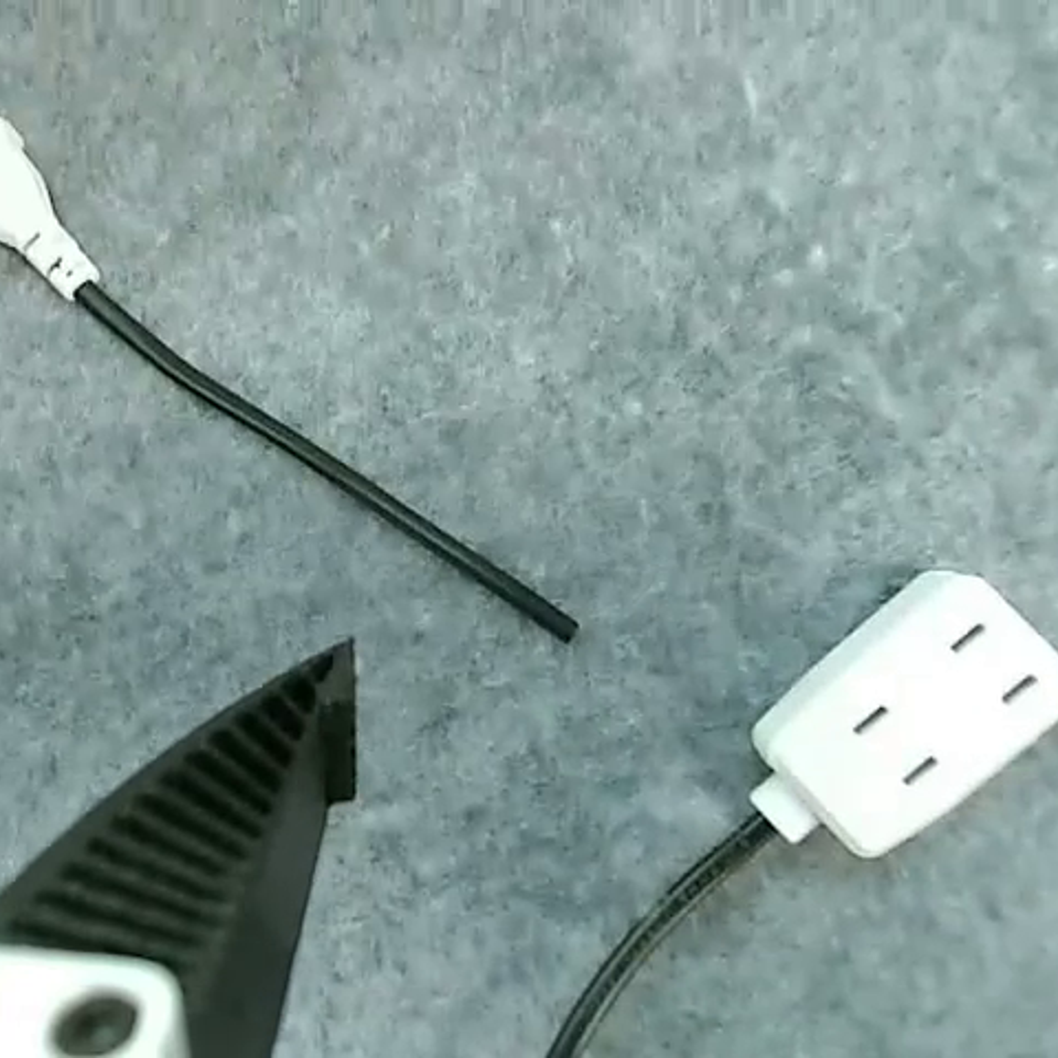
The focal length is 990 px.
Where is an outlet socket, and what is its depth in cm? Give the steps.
Pixel: (922, 710)
Edges: (776, 829), (1023, 619)
Apparent size = √((1023 - 776)² + (829 - 619)²) = 324 px
True size ≈ 5.6 cm
Distance = focal length · true size / apparent size = 990 · 5.6 / 324 = 17.1 cm
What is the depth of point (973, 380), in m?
0.189
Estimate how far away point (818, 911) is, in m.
0.194
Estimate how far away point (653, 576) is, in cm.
19.9
